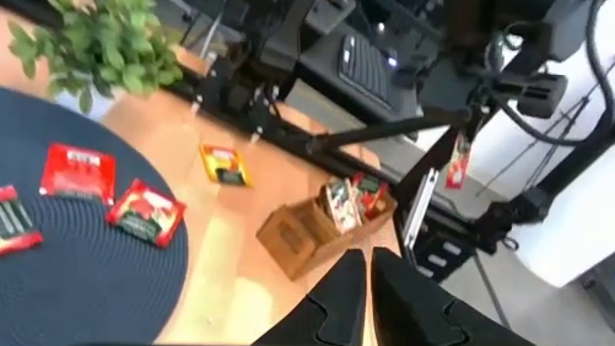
What's the camera's distance to the tray located at (323, 219) in millimetres? Reply in plain English.
Answer: Roughly 553 mm from the viewpoint.
What's the camera's distance to point (530, 325) in millimetres? Reply in plain English.
Answer: Roughly 2508 mm from the viewpoint.
What's the camera's distance to point (113, 263) in millimetres? Reply in plain English.
Answer: Roughly 389 mm from the viewpoint.
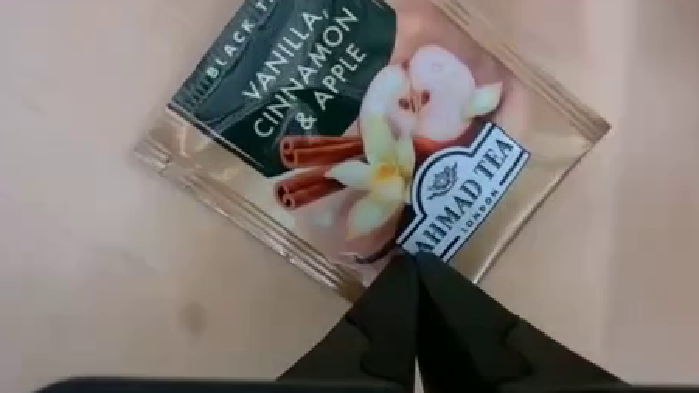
What's the camera's distance to point (365, 316) in millimetres? Reply in plain English.
Answer: Roughly 75 mm from the viewpoint.
What's the camera's distance to the small flat square tea packet located at (373, 137) in millimetres? Reply in plain English.
Answer: Roughly 96 mm from the viewpoint.
What's the camera's distance to point (424, 106) in millimetres? Reply in plain English.
Answer: Roughly 97 mm from the viewpoint.
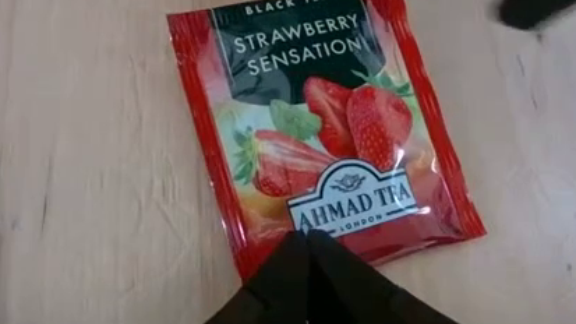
What's the camera's distance to the glossy red strawberry tea packet located at (324, 116) in millimetres? Reply in plain English.
Answer: Roughly 100 mm from the viewpoint.
What's the camera's distance to point (292, 59) in millimetres? Reply in plain English.
Answer: Roughly 103 mm from the viewpoint.
What's the camera's distance to point (253, 317) in millimetres? Reply in plain English.
Answer: Roughly 64 mm from the viewpoint.
